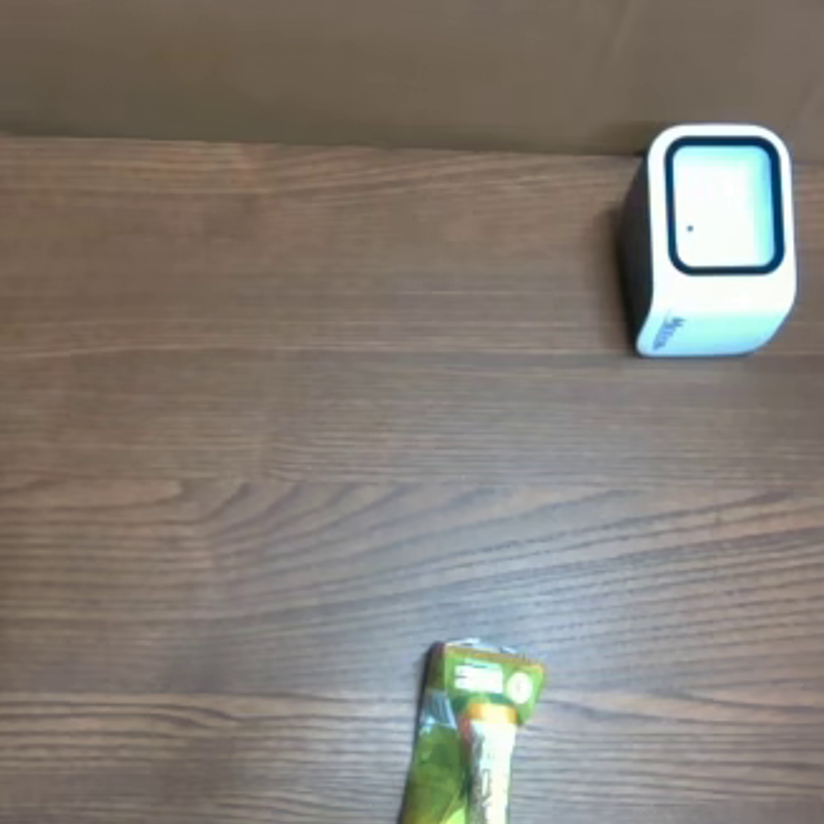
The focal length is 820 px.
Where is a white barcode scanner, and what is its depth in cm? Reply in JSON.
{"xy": [707, 214], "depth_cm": 48.6}
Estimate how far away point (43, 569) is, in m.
0.46
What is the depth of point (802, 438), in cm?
52.0
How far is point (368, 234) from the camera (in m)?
0.56
